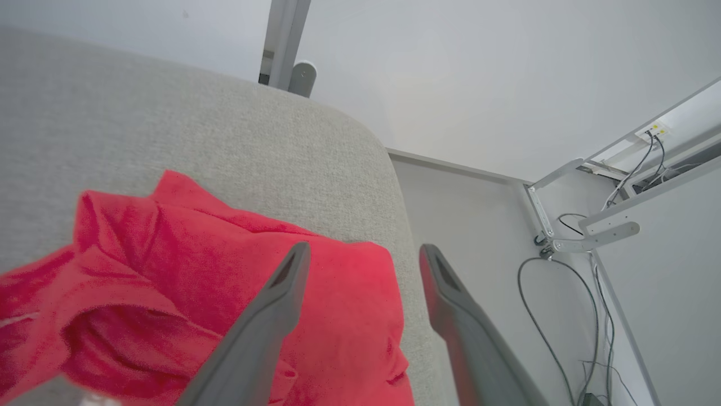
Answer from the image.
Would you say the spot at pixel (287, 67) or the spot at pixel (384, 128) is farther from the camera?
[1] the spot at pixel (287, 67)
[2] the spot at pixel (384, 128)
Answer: [2]
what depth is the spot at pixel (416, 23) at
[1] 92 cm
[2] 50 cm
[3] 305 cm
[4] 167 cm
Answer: [2]
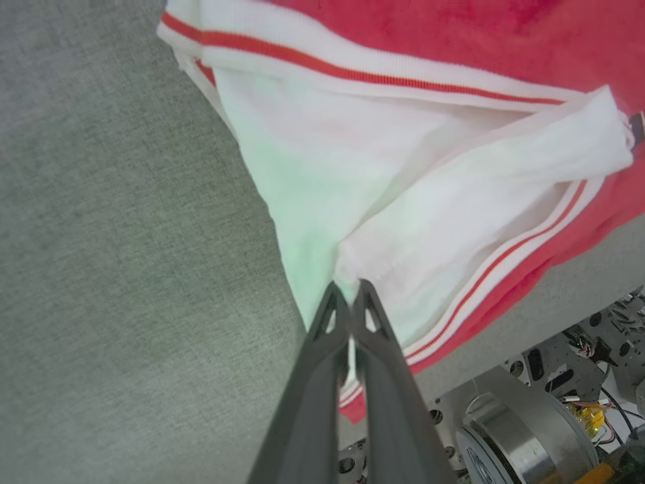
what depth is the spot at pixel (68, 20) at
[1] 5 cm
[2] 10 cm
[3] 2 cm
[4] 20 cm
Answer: [2]
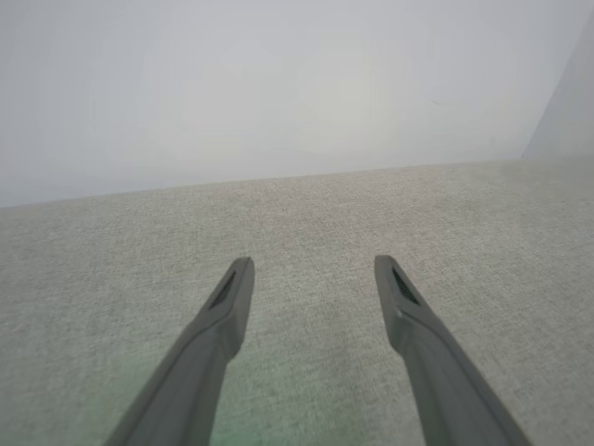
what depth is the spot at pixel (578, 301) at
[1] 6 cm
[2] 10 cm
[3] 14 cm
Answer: [3]
